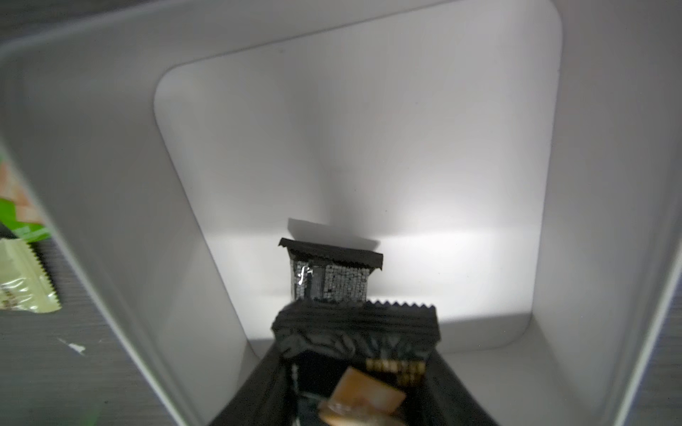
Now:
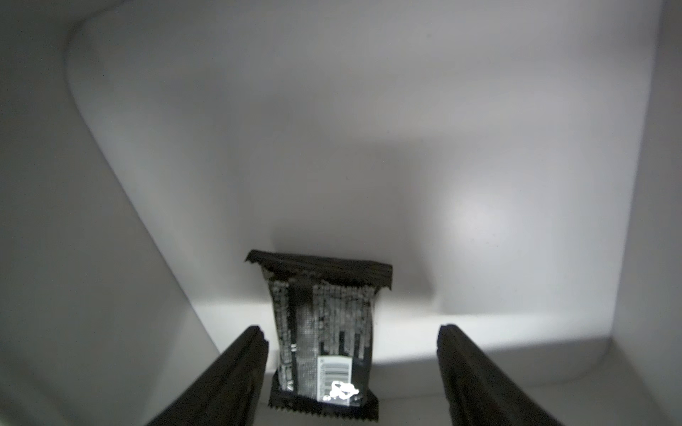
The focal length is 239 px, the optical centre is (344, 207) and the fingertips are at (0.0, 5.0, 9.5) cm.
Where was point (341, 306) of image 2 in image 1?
[345, 281]
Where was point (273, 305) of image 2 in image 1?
[295, 279]
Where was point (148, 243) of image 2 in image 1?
[196, 231]
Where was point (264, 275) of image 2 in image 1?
[290, 257]
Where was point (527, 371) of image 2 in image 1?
[472, 338]
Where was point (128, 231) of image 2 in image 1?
[185, 222]
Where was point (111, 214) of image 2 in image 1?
[176, 208]
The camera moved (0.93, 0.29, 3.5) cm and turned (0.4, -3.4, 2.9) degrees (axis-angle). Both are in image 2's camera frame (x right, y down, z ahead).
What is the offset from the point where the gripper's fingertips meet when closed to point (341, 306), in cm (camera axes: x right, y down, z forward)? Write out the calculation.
In image 1: (345, 281)
Lens distortion: small
Corrected for the turn = (345, 281) rotated by (-0.4, 3.4, -2.9) degrees = (363, 283)
Disparity in y = 283 - 306 = -23 px
Pixels from centre = 283 - 207 = 76 px
Depth = (focal length * move down - pixels from centre * move ahead) / disparity = (239 * 0.29 - 76 * 3.5) / (-23) = (69.31 - 266) / (-23) = -196.69 / (-23) = 8.6 cm
Right of the camera: about -0.1 cm
Down from the camera: about 3.4 cm
Offset = (right, down, depth) - fingertips = (-0.1, 3.4, 8.6) - (0.0, 5.0, 9.5) = (-0.1, -1.6, -0.9) cm
Between the fingers? no
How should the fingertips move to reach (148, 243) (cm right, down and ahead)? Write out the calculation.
In image 1: (196, 231)
Lens distortion: small
Corrected for the turn = (196, 231) rotated by (-0.4, 3.4, -2.9) degrees = (216, 239)
Disparity in x = 216 - 148 = 68 px
Pixels from centre = 216 - 344 = -128 px
Depth = (focal length * move right - pixels from centre * move ahead) / disparity = (239 * 0.93 - (-128) * 3.5) / 68 = (222.27 - (-448)) / 68 = 670.27 / 68 = 9.9 cm
Right of the camera = (x - centre x) * depth / focal length = (148 - 344) * 9.9 / 239 = -8.1 cm
Down from the camera = (y - centre y) * depth / focal length = (243 - 207) * 9.9 / 239 = 1.5 cm
Offset = (right, down, depth) - fingertips = (-8.1, 1.5, 9.9) - (0.0, 5.0, 9.5) = (-8.1, -3.5, 0.4) cm
Between the fingers? no
